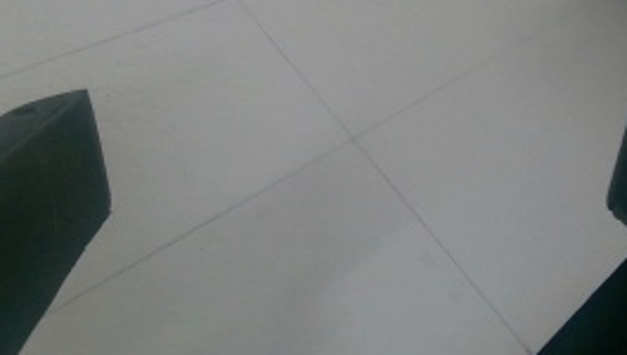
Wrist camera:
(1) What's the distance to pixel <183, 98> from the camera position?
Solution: Roughly 21.1 centimetres from the viewpoint.
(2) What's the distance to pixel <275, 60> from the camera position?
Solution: Roughly 23.1 centimetres from the viewpoint.
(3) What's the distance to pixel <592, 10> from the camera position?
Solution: Roughly 29.7 centimetres from the viewpoint.
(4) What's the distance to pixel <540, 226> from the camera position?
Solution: Roughly 21.8 centimetres from the viewpoint.
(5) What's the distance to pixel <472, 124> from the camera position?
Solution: Roughly 23.7 centimetres from the viewpoint.
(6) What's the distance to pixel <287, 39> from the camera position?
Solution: Roughly 23.8 centimetres from the viewpoint.
